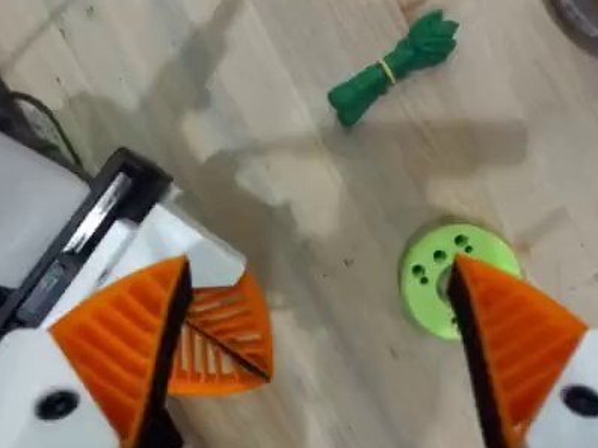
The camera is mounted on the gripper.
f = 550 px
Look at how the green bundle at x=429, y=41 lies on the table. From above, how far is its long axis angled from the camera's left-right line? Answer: 39 degrees
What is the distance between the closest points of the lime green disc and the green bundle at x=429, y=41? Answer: 97mm
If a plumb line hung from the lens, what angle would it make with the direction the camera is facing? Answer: 10 degrees
